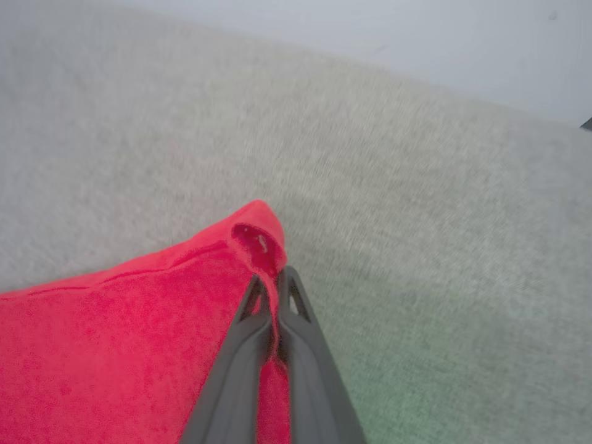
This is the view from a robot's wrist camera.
Looking at this photo, what's the depth of the spot at (425, 283)? Roughly 142 mm from the viewpoint.
Pick the farther one: the spot at (111, 363) or the spot at (213, 36). the spot at (213, 36)
The spot at (425, 283) is how far from the spot at (258, 101)? I'd say 133 mm.
Give me the depth of the spot at (487, 420). The depth is 126 mm.
camera to the spot at (538, 420) distance pls 127 mm or so.
Give me the depth of the spot at (258, 101). The spot at (258, 101) sits about 176 mm away.
